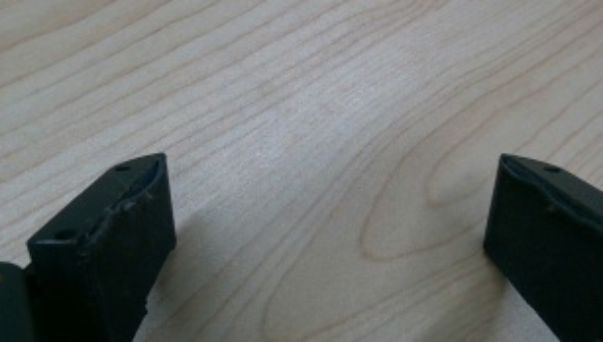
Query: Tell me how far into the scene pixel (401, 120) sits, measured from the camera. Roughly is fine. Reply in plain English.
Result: The camera is separated from pixel (401, 120) by 119 mm.
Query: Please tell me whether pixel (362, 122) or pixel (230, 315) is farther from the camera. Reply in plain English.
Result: Measured from the camera, the farther of pixel (362, 122) and pixel (230, 315) is pixel (362, 122).
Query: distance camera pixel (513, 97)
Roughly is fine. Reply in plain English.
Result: From where the picture was taken, pixel (513, 97) is about 122 mm away.
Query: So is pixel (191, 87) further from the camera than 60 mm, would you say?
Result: yes
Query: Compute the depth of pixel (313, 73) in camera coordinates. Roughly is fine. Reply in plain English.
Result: Pixel (313, 73) appears at a camera distance of 126 mm.
